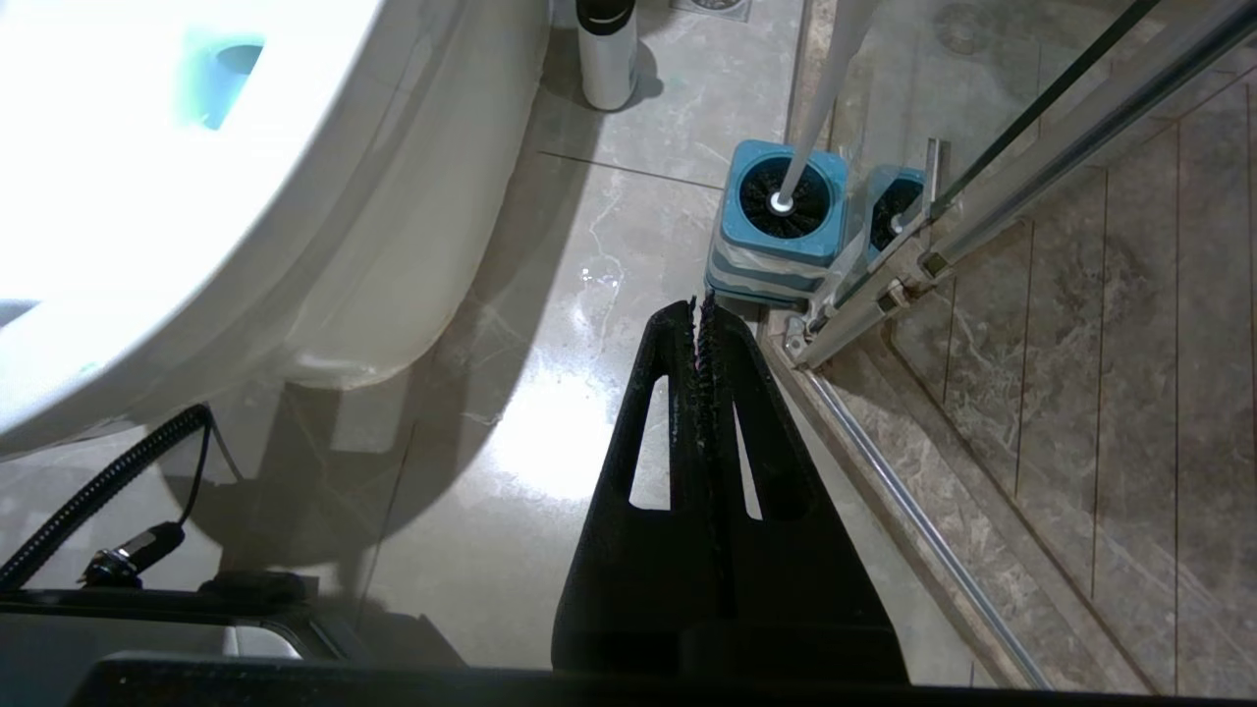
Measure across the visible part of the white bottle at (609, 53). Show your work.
True size ~ 6.0 cm
Edges: (580, 56), (636, 52)
Apparent size = sqrt((636 - 580)**2 + (56 - 52)**2) = 56 px
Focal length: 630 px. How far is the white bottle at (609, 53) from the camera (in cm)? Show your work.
Distance from the camera = focal length * true size / apparent size = 630 * 6.0 / 56 = 67.5 cm
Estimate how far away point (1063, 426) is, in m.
0.654
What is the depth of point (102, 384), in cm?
26.7
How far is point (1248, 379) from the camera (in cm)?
68.5
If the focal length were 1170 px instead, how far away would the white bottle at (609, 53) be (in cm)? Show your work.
Distance from the camera = focal length * true size / apparent size = 1170 * 6.0 / 56 = 125.4 cm
